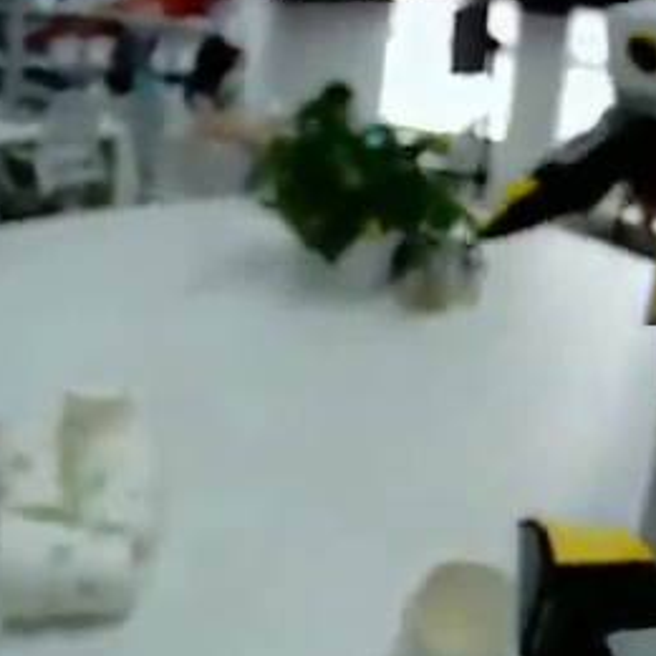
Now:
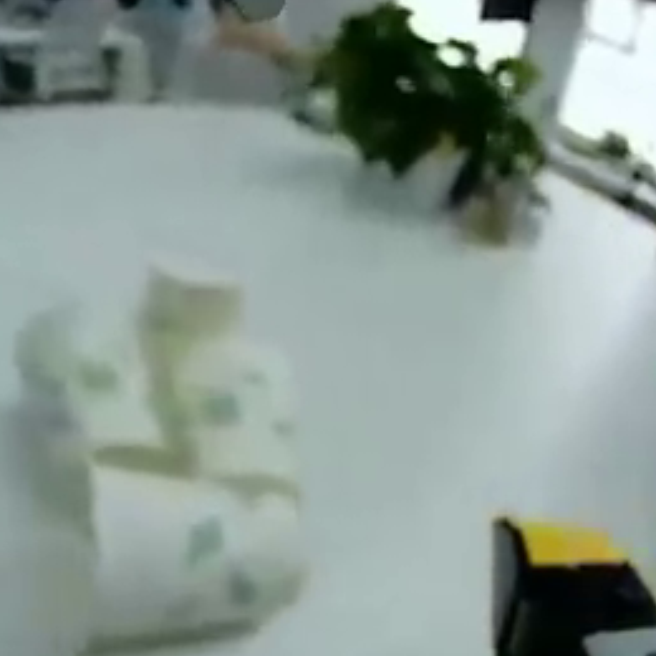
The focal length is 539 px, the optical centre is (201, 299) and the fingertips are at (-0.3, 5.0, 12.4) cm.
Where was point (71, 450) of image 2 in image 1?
[1, 509]
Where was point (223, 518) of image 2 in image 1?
[75, 545]
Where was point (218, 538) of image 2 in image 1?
[68, 556]
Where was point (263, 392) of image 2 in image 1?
[124, 469]
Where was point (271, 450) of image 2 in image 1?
[122, 507]
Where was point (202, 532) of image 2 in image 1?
[59, 552]
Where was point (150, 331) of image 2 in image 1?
[65, 431]
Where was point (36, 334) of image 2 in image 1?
out of view
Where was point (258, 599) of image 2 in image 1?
[98, 597]
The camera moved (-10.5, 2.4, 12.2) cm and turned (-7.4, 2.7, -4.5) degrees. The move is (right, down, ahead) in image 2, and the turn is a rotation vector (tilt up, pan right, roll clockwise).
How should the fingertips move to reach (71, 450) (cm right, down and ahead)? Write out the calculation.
Match in image 1: (1, 509)
Lens distortion: too large to triangulate
Depth ≈ 21.9 cm
Right of the camera ≈ -5.5 cm
Down from the camera ≈ 6.4 cm
Offset = (right, down, depth) - fingertips = (-5.5, 6.4, 21.9) - (-0.3, 5.0, 12.4) = (-5.2, 1.4, 9.5) cm
Would closing now pinch that exact spot? no
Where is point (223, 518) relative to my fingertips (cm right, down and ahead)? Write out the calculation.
Match in image 1: (75, 545)
Lens distortion: too large to triangulate
Depth ≈ 18.6 cm
Right of the camera ≈ 0.8 cm
Down from the camera ≈ 8.0 cm
Offset = (right, down, depth) - fingertips = (0.8, 8.0, 18.6) - (-0.3, 5.0, 12.4) = (1.1, 3.0, 6.2) cm
Would closing now pinch that exact spot? no
